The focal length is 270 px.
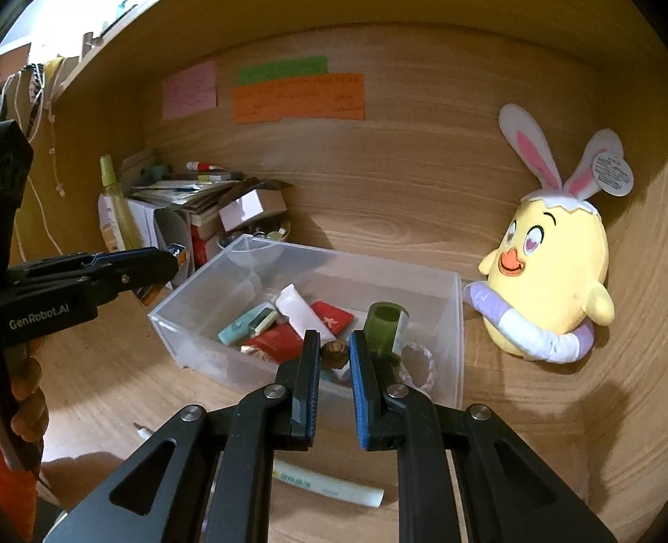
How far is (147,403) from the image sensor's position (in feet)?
0.66

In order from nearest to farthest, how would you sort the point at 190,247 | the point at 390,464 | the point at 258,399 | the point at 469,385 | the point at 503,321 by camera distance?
the point at 258,399, the point at 390,464, the point at 503,321, the point at 469,385, the point at 190,247

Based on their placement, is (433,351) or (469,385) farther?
(433,351)

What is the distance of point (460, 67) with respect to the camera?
0.22 m

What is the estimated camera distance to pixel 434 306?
284mm

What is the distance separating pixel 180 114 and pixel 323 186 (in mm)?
314

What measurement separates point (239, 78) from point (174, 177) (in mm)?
200

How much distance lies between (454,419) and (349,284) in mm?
247

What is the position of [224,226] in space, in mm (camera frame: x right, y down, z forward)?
(-157, -65, 363)

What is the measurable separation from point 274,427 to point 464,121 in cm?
34.4

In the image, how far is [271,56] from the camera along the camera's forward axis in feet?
0.93

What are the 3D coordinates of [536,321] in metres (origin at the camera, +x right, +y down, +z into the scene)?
(0.179, 0.044, 0.186)

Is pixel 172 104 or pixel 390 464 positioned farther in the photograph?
pixel 172 104

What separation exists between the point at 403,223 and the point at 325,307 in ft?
0.52

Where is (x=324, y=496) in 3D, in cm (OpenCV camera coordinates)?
(-0.6, 16.7, 14.9)

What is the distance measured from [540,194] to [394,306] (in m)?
0.20

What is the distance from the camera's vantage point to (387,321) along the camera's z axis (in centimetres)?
24.2

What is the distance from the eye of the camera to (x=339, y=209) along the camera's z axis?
38.4 centimetres

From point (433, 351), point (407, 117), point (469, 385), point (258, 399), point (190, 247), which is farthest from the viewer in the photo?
point (190, 247)

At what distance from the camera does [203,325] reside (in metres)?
0.27

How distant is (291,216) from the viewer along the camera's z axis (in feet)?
1.36

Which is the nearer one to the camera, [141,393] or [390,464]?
[390,464]

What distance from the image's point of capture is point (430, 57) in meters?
0.23
